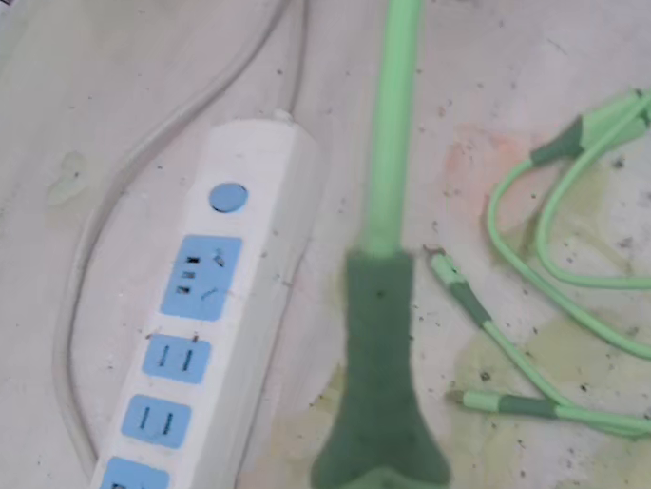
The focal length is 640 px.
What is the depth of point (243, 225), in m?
0.265
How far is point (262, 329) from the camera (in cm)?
26.4
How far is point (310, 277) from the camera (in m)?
0.277
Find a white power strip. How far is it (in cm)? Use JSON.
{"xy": [170, 450], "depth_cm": 24.5}
